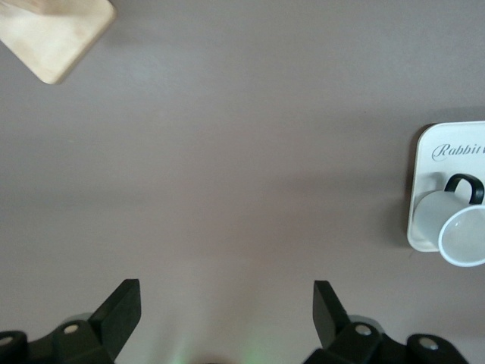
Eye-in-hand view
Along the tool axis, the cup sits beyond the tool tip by 0.248 m.
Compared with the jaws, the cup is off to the right.
